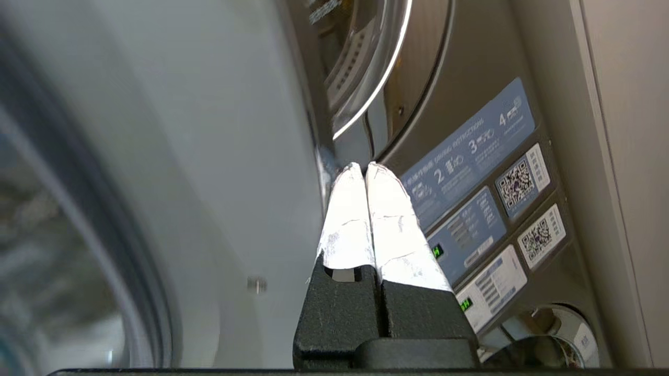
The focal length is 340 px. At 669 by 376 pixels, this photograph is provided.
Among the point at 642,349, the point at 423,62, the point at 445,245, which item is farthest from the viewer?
the point at 642,349

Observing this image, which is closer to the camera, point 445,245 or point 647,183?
point 445,245

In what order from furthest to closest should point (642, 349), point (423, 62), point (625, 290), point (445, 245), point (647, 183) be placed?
point (642, 349)
point (625, 290)
point (647, 183)
point (445, 245)
point (423, 62)

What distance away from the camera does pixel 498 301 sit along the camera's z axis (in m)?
0.64

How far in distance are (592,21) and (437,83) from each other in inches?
10.26

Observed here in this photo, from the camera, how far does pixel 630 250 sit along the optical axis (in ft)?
2.35

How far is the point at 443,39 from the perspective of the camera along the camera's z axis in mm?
447

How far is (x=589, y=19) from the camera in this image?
0.49 meters

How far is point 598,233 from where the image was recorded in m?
0.70

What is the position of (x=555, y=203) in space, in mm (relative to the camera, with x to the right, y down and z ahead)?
(410, 23, 636)

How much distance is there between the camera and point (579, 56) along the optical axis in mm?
507

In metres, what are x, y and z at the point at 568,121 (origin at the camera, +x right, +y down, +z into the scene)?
(0.388, -0.116, 0.569)

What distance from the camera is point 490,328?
647 millimetres

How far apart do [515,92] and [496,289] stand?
34.9 cm

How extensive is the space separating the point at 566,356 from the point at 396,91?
0.80m

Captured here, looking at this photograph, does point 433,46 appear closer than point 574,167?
Yes

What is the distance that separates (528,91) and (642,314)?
73.7 centimetres

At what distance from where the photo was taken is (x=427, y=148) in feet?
1.57

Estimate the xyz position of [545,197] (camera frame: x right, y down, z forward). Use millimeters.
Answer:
(379, 11, 618)

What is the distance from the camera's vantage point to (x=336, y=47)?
40.3cm

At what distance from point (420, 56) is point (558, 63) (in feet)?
0.81

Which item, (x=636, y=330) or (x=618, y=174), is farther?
(x=636, y=330)

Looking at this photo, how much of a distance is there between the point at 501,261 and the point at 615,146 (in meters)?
0.29
